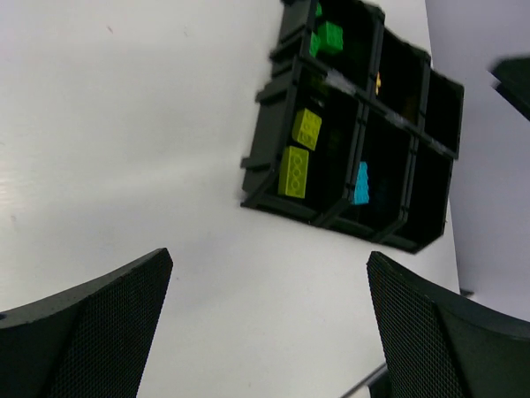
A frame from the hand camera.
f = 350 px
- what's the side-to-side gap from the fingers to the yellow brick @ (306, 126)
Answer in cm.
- 3.7 centimetres right
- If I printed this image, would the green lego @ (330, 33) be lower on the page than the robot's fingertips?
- no
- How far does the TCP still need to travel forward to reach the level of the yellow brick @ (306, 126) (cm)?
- 31.5 centimetres
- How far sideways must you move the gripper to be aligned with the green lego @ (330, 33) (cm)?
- 7.0 centimetres right
